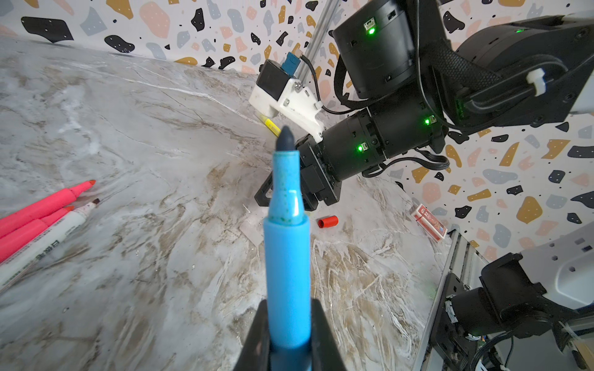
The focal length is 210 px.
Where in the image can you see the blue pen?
[286,240]

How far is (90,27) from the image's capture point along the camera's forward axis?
39.3 centimetres

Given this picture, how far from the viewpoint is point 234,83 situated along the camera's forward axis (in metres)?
0.555

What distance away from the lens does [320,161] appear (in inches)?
8.36

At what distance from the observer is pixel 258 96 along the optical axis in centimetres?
21.9

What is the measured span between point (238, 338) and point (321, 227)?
20.7cm

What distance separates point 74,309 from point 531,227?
2.802 feet

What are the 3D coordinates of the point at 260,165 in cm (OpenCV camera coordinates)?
(-6.4, -4.8, 40.2)

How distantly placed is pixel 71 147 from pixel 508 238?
912 millimetres

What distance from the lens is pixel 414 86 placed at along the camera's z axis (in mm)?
184

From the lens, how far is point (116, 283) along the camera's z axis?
0.201 metres

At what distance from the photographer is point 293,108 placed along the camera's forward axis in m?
0.219

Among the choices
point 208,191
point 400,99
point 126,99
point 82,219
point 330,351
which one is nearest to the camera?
point 330,351

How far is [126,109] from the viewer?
33.6 centimetres

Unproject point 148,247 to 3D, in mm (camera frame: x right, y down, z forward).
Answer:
(-161, 57, 232)

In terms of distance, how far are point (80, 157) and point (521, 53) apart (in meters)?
0.441

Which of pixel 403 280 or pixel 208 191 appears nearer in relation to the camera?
pixel 208 191

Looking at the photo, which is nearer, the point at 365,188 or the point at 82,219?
the point at 82,219
